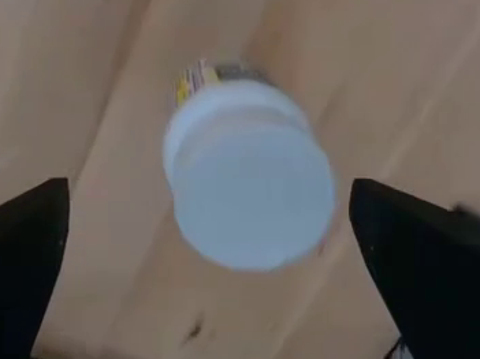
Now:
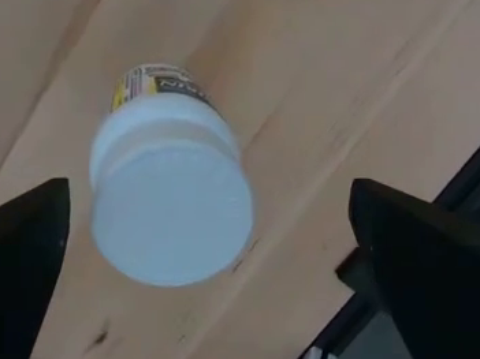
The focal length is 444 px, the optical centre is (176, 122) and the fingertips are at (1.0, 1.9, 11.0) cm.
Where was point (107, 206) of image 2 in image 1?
[189, 198]
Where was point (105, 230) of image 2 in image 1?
[188, 221]
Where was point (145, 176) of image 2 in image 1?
[221, 164]
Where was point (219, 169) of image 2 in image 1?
[291, 147]
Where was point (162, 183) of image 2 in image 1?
[237, 168]
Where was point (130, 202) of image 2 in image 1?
[210, 191]
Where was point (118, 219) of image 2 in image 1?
[201, 208]
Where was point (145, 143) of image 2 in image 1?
[212, 132]
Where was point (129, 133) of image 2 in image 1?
[196, 124]
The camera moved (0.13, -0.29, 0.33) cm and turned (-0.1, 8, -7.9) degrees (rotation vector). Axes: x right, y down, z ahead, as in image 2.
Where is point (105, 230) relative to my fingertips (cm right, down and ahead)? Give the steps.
Same point in image 1: (188, 221)
Lens distortion: small, but the point shifts too little to triangulate reliably
Depth ≈ 11.8 cm
Right of the camera = (x - centre x) * depth / focal length = (105 - 176) * 11.8 / 444 = -1.9 cm
Down from the camera = (y - centre y) * depth / focal length = (230 - 122) * 11.8 / 444 = 2.9 cm
Offset = (right, down, depth) - fingertips = (-1.9, 2.9, 11.8) - (1.0, 1.9, 11.0) = (-2.9, 1.0, 0.8) cm
If I closed now, would that point be between the fingertips? maybe
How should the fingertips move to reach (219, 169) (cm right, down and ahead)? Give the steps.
Same point in image 1: (291, 147)
Lens distortion: small, but the point shifts too little to triangulate reliably
Depth ≈ 11.7 cm
Right of the camera = (x - centre x) * depth / focal length = (219 - 176) * 11.7 / 444 = 1.1 cm
Down from the camera = (y - centre y) * depth / focal length = (169 - 122) * 11.7 / 444 = 1.2 cm
Offset = (right, down, depth) - fingertips = (1.1, 1.2, 11.7) - (1.0, 1.9, 11.0) = (0.1, -0.7, 0.7) cm
If I closed now, would that point be between the fingertips? maybe
